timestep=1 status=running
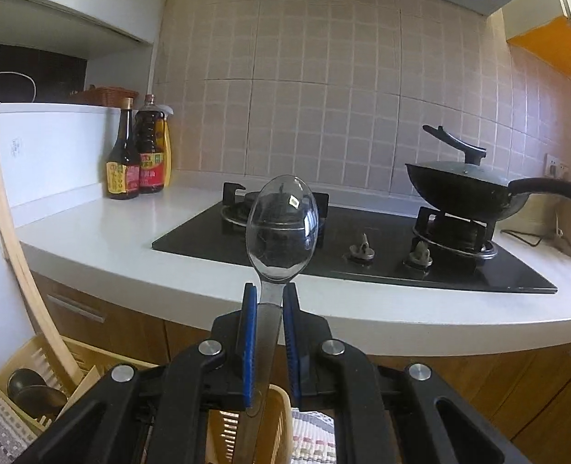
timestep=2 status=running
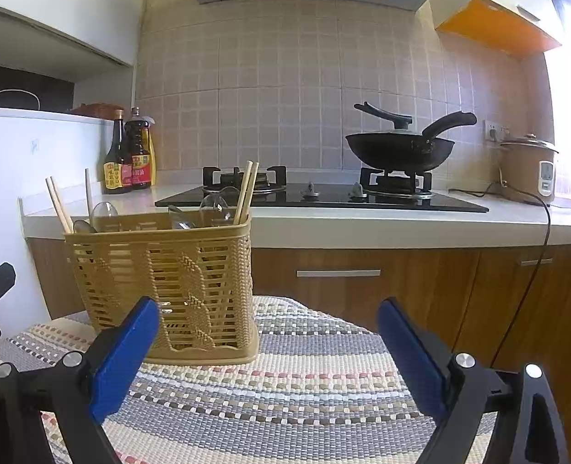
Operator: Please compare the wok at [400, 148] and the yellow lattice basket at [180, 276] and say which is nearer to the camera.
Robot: The nearer one is the yellow lattice basket.
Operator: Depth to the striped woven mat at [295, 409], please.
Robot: It's about 20.5 centimetres away.
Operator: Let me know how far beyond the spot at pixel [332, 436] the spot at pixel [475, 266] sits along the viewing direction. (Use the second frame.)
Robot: Depth difference is 29.4 centimetres.
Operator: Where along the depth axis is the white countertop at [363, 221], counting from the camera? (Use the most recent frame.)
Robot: It's roughly 42.9 centimetres from the lens.
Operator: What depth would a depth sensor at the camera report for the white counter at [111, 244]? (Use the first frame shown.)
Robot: It's 38.6 centimetres away.
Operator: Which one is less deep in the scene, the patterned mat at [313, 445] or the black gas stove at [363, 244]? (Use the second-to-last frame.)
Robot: Should be the patterned mat.
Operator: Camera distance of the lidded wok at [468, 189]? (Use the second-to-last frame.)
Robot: The depth is 43.1 centimetres.
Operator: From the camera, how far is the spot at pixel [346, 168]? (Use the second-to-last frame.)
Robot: Its depth is about 81.3 centimetres.
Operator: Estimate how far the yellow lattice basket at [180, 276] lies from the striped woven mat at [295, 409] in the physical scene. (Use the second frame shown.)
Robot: Around 15.1 centimetres.
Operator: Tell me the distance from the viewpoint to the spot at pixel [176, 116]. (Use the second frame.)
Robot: 94.4 centimetres, roughly.
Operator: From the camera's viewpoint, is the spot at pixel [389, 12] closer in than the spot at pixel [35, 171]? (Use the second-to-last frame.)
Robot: No.
